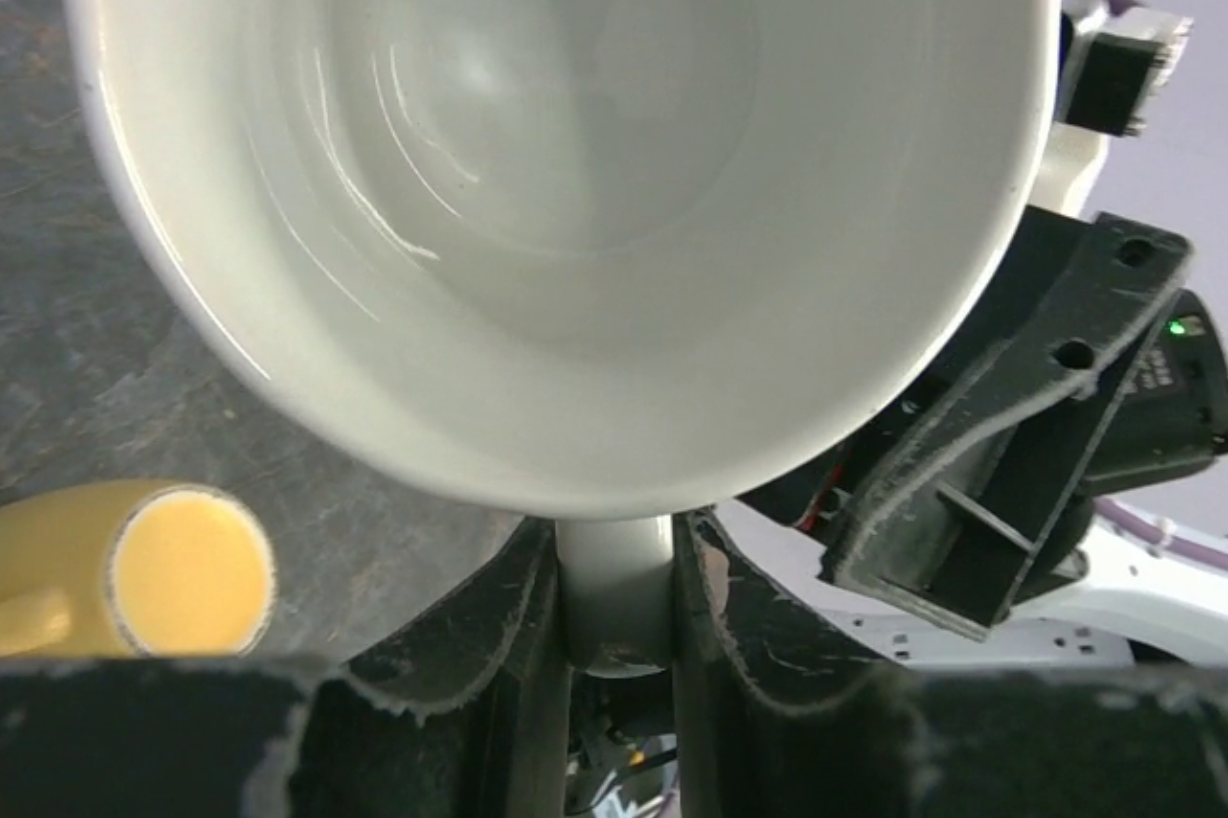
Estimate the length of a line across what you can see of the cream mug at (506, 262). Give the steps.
Actual size ~ 9.0 cm
Edges: (150, 262), (997, 262)
Size in pixels = 997 - 150 = 847 px
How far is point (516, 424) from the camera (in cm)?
10.1
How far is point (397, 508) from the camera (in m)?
0.467
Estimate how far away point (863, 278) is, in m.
0.104
